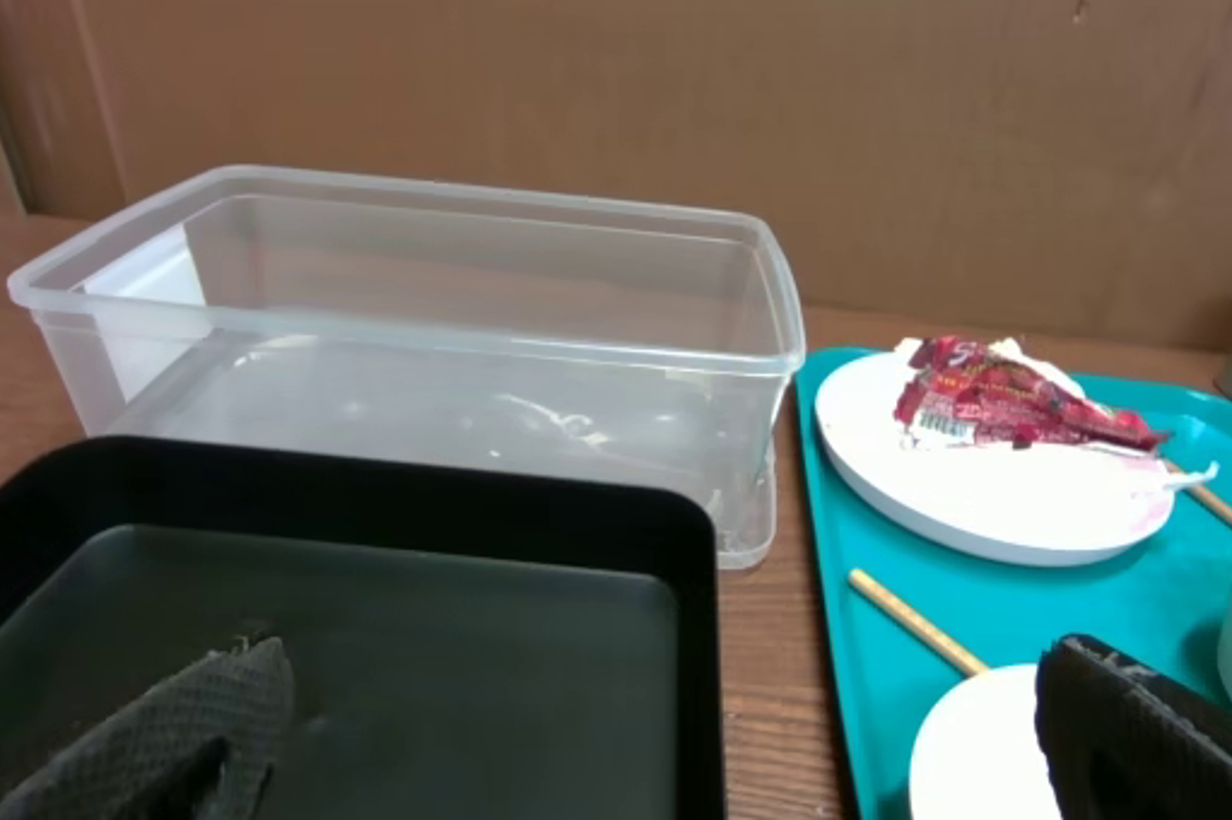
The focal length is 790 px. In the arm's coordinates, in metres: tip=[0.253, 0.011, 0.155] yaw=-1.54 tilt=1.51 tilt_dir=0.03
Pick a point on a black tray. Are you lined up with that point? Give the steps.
Black tray: at (485, 604)
Going straight down, the gripper lands: below the image
Error right in the image ≈ -0.056 m
Error up in the image ≈ 0.167 m
Image right, in the arm's axes = (cos(yaw), sin(yaw)) = (cos(-1.54), sin(-1.54)) = (0.031, -1.000)
Image up, in the arm's axes = (-sin(yaw), cos(yaw)) = (1.000, 0.031)
Move = error right × image right + error up × image up = -0.056 × (0.031, -1.000) + 0.167 × (1.000, 0.031) = (0.165, 0.061) m
Target = tip + move = (0.253, 0.011) + (0.165, 0.061) = (0.418, 0.072) m
Distance to move = √(0.165² + 0.061²) = 0.176 m
Lined up (within 0.02 m)? 0.176 ≥ 0.02, so no
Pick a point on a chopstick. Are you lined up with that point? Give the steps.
Chopstick: at (861, 580)
Going straight down, the gripper lands: below the image
Error right in the image ≈ 0.103 m
Error up in the image ≈ 0.191 m
Image right, in the arm's axes = (cos(yaw), sin(yaw)) = (cos(-1.54), sin(-1.54)) = (0.031, -1.000)
Image up, in the arm's axes = (-sin(yaw), cos(yaw)) = (1.000, 0.031)
Move = error right × image right + error up × image up = 0.103 × (0.031, -1.000) + 0.191 × (1.000, 0.031) = (0.194, -0.097) m
Target = tip + move = (0.253, 0.011) + (0.194, -0.097) = (0.447, -0.086) m
Distance to move = √(0.194² + (-0.097)²) = 0.217 m
Lined up (within 0.02 m)? 0.217 ≥ 0.02, so no
